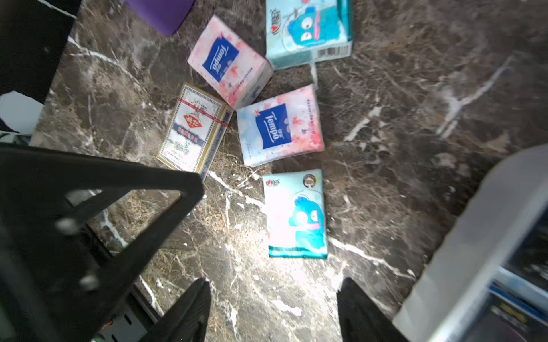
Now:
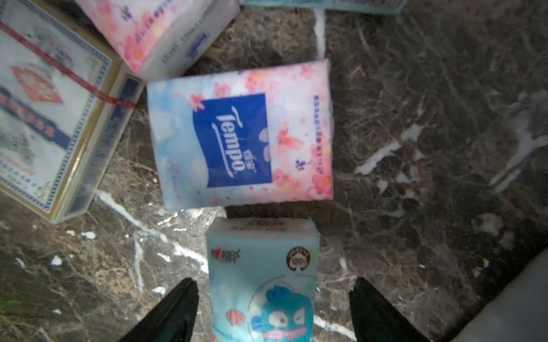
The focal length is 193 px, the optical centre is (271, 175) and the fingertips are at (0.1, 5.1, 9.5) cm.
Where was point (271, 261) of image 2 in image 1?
[295, 183]
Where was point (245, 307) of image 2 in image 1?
[284, 212]
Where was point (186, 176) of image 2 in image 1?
[253, 146]
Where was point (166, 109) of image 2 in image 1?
[244, 118]
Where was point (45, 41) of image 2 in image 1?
[197, 103]
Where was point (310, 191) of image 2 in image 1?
[310, 143]
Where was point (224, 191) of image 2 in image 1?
[270, 150]
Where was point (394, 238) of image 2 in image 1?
[377, 178]
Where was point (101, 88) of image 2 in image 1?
[217, 117]
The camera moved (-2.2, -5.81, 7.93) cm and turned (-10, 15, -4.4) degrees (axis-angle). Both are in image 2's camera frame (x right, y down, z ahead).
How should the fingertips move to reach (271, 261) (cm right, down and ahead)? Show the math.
Match in image 1: (295, 183)
Lens distortion: small
Without the rotation = (295, 183) rotated by (10, -15, 4.4) degrees = (245, 149)
Shift in y = 149 - 261 = -112 px
Pixels from centre = 149 - 175 = -26 px
Depth = (focal length × move down - pixels from centre × move ahead) / shift = (193 × (-5.81) - (-26) × 7.93) / (-112) = (-1121.33 - (-206.18)) / (-112) = -915.15 / (-112) = 8.2 cm
Right of the camera ≈ 0.0 cm
Down from the camera ≈ 3.4 cm
From the fingertips = (right, down, depth) - fingertips = (0.0, 3.4, 8.2) - (0.1, 5.1, 9.5) = (-0.1, -1.7, -1.3) cm
Is that point where the fingertips would close? no
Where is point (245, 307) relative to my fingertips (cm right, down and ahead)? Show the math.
Match in image 1: (284, 212)
Lens distortion: small
Without the rotation = (284, 212) rotated by (10, -15, 4.4) degrees = (232, 177)
Shift in y = 177 - 307 = -130 px
Pixels from centre = 177 - 175 = 2 px
Depth = (focal length × move down - pixels from centre × move ahead) / shift = (193 × (-5.81) - 2 × 7.93) / (-130) = (-1121.33 - 15.86) / (-130) = -1137.19 / (-130) = 8.7 cm
Right of the camera ≈ -1.2 cm
Down from the camera ≈ 5.6 cm
From the fingertips = (right, down, depth) - fingertips = (-1.2, 5.6, 8.7) - (0.1, 5.1, 9.5) = (-1.3, 0.5, -0.8) cm
Is that point where the fingertips would close? yes
